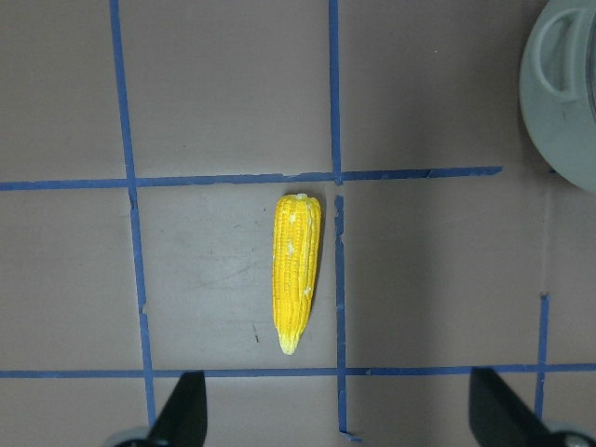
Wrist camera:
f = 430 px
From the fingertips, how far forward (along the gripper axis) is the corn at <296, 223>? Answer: 29.2 centimeters
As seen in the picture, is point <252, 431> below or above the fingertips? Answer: below
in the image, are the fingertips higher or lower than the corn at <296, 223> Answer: lower
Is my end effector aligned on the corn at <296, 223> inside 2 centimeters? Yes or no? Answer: no
